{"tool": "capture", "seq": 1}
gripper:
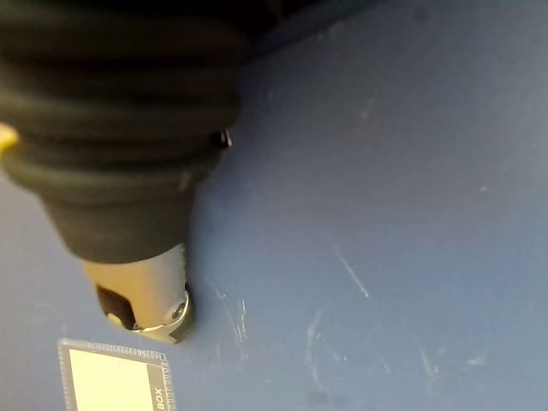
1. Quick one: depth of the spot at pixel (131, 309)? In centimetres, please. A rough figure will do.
10 cm
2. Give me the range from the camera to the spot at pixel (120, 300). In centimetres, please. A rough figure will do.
10 cm
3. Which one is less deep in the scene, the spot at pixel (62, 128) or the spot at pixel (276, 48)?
The spot at pixel (62, 128)
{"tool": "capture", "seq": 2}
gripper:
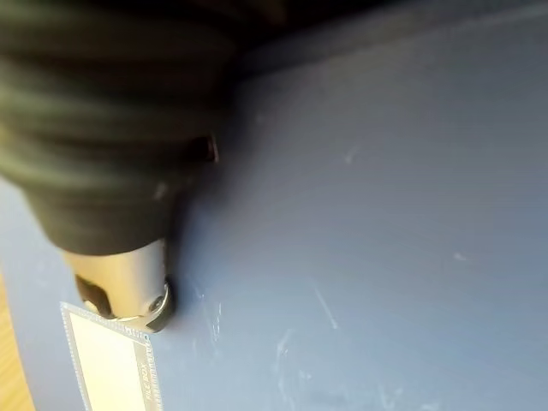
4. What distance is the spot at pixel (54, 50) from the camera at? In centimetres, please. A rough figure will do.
11 cm
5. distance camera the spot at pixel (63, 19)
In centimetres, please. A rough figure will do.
10 cm
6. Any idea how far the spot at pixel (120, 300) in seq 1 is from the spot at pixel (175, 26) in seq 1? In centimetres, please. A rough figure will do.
9 cm
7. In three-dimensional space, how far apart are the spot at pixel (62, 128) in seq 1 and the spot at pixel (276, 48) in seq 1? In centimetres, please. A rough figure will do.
7 cm
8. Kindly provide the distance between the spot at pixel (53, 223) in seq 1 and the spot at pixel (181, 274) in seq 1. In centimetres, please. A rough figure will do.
4 cm
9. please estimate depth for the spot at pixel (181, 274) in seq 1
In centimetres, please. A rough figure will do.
11 cm
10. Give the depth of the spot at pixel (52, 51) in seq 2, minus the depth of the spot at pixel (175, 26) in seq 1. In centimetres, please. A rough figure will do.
5 cm
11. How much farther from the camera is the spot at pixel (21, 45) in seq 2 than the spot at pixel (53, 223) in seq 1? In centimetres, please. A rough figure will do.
2 cm
